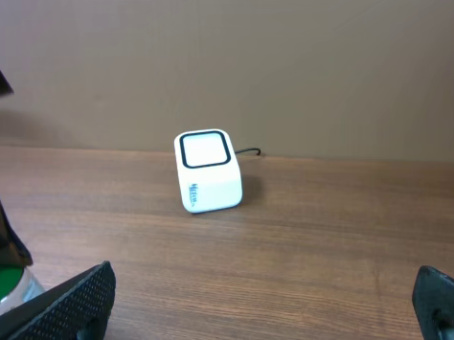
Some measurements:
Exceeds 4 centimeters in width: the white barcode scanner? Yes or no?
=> yes
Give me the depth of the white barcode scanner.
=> The camera sees the white barcode scanner at a depth of 46.4 centimeters.
